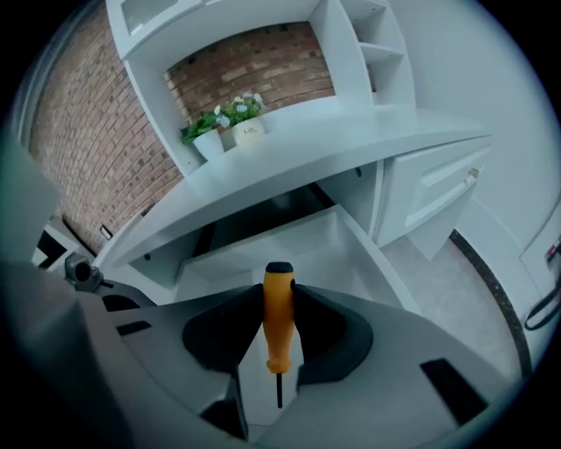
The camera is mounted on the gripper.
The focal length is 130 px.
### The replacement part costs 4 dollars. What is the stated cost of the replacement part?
4 dollars

### Please determine how far apart the orange-handled screwdriver @ 277,315 and the spot at 380,131 are.
21.1 cm

### What's the distance to the spot at 297,264 from the camera position?
25.4 cm

### checking depth order, the orange-handled screwdriver @ 277,315 or the spot at 172,165 nearer the camera?
the orange-handled screwdriver @ 277,315

### Camera-to-spot at 380,131 range?
10.9 cm

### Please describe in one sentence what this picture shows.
A gripper holds a screwdriver with an orange handle above an open white drawer, with a white desk, two potted plants and a brick-patterned wall behind it.

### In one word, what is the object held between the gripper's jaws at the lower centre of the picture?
Screwdriver

